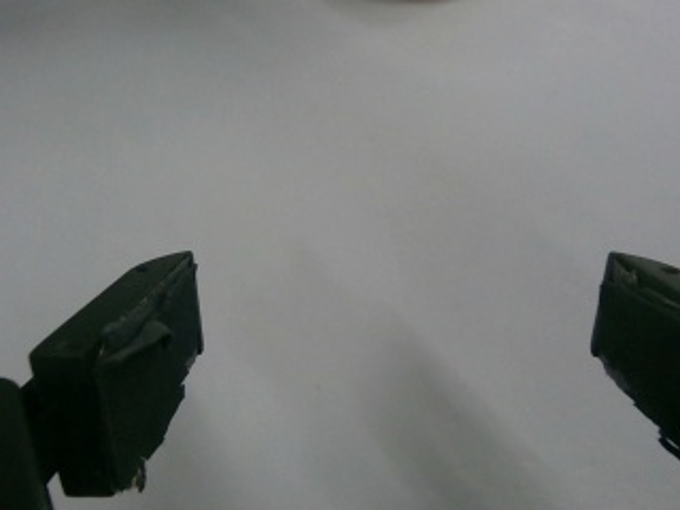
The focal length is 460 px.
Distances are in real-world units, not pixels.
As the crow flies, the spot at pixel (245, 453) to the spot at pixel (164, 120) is 15.7 cm.
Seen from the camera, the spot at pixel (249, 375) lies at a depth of 15.2 cm.
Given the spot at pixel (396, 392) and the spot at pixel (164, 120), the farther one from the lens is the spot at pixel (164, 120).
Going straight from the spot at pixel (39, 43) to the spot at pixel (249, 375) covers 23.1 cm.
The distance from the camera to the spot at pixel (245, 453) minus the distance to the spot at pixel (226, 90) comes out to -8.8 cm.
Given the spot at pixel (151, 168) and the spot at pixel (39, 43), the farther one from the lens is the spot at pixel (39, 43).
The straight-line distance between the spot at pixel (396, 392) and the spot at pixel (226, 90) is 16.6 cm.
